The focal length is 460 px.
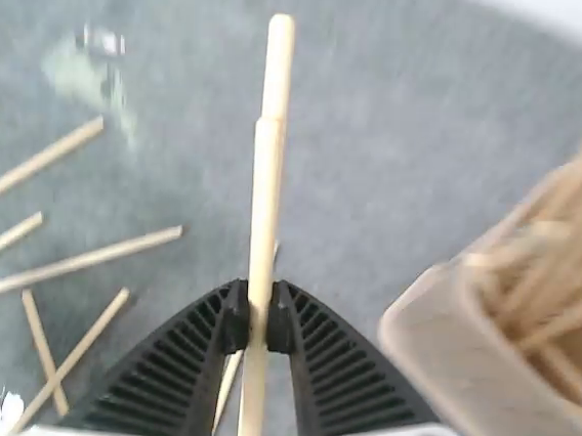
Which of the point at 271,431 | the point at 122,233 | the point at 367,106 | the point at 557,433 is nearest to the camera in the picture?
the point at 557,433

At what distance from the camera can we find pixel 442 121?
1.162ft

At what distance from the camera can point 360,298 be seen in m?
0.311

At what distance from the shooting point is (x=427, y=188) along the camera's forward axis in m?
0.336

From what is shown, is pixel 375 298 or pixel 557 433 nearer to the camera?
pixel 557 433

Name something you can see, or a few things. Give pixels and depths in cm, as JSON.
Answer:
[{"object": "beige basket", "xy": [470, 333], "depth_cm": 17.7}]

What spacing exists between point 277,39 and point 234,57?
0.275 meters

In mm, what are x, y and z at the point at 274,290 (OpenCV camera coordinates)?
(-5, 20, 127)

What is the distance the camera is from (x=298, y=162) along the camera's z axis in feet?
1.125

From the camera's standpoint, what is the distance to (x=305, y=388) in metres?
0.092

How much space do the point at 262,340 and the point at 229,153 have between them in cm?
23.8

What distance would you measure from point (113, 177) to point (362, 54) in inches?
8.50

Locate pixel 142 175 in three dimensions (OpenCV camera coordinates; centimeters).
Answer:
(-10.9, -3.1, 34.0)

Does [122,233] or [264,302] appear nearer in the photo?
[264,302]

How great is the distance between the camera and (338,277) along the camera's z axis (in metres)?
0.315

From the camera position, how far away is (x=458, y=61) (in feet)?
1.218

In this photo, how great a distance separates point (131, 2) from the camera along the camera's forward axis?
388mm

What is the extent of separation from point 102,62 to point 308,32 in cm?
16.7
